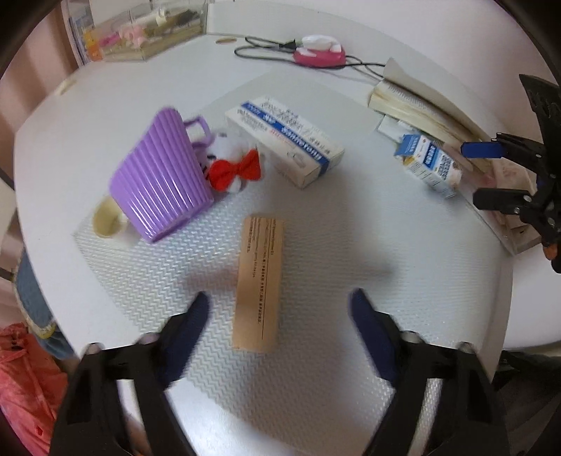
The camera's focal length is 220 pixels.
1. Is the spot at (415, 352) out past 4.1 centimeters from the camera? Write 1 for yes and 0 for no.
1
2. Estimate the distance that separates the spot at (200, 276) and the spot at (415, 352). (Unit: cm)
Roughly 13.8 centimeters.
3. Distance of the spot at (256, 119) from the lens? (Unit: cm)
Roughly 18.1 centimeters.
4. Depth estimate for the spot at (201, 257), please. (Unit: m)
Roughly 0.152 meters.
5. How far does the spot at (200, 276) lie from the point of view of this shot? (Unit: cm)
Roughly 14.7 centimeters.
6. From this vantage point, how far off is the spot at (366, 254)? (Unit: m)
Roughly 0.164 meters.
